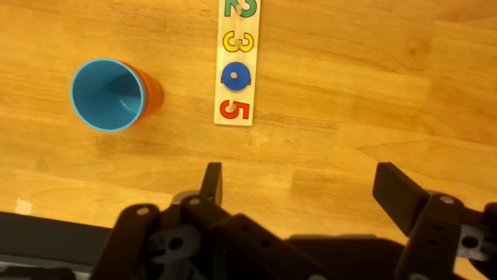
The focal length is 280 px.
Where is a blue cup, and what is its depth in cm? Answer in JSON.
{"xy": [104, 95], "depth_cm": 37.7}
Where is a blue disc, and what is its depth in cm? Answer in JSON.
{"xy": [235, 76], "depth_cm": 38.7}
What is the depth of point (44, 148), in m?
0.431
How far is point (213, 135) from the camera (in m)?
0.421
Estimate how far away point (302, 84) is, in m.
0.405
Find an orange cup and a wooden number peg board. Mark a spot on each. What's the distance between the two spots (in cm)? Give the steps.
Orange cup: pixel (156, 93), depth ≈ 37.7 cm
Wooden number peg board: pixel (235, 93), depth ≈ 40.1 cm
Offset across the image ≈ 10.4 cm
Depth offset = 40.1 - 37.7 = 2.4 cm
Distance = √(offset across the image² + depth offset²) = √(10.4² + 2.4²) = 10.7 cm
